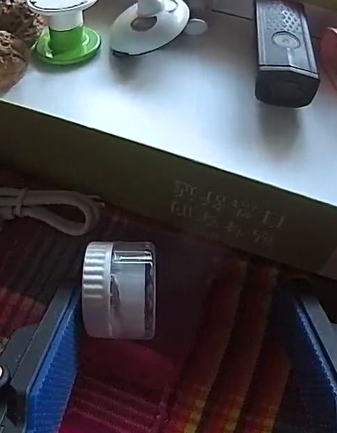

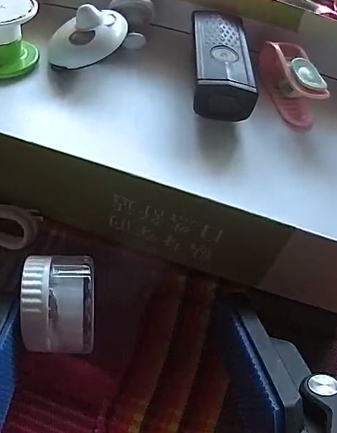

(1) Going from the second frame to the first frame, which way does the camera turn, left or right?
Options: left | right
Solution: left
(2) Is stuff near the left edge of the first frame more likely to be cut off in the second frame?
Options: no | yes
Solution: yes
